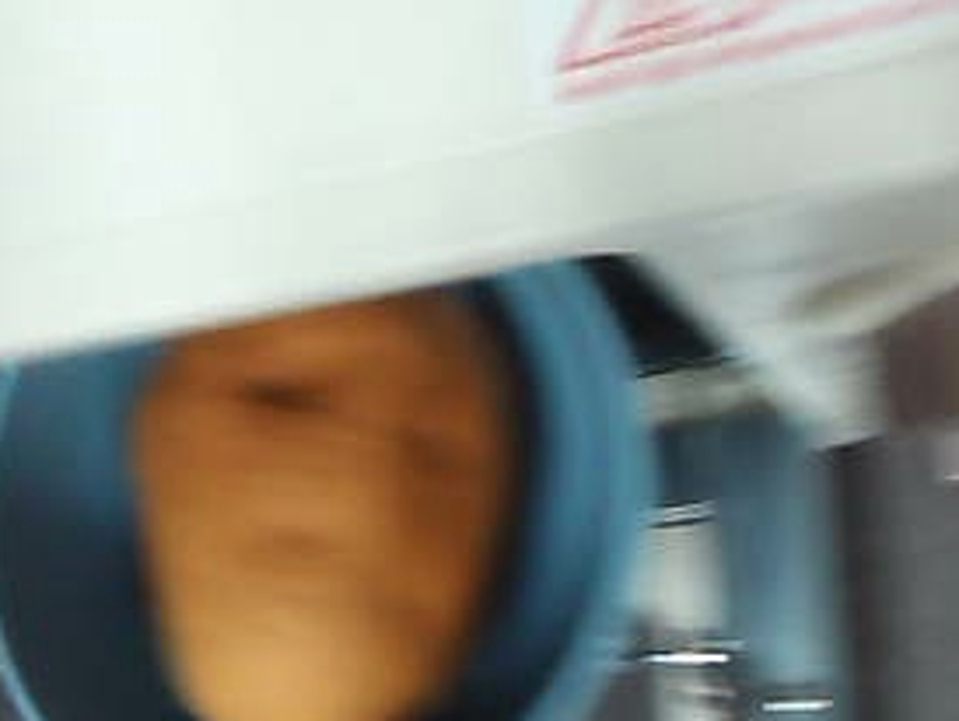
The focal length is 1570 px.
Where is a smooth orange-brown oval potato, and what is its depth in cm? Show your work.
Location: (320, 453)
Edges: (144, 554), (506, 516)
Span in pixels = √((506 − 144)² + (554 − 516)²) = 364 px
True span ≈ 6.1 cm
Distance from the camera = focal length × true span ÷ span in pixels = 1570 × 6.1 ÷ 364 = 26.3 cm
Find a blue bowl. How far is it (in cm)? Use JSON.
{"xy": [57, 533], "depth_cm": 28.7}
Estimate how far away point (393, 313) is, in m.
0.25
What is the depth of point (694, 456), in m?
0.33
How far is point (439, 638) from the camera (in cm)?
25.2
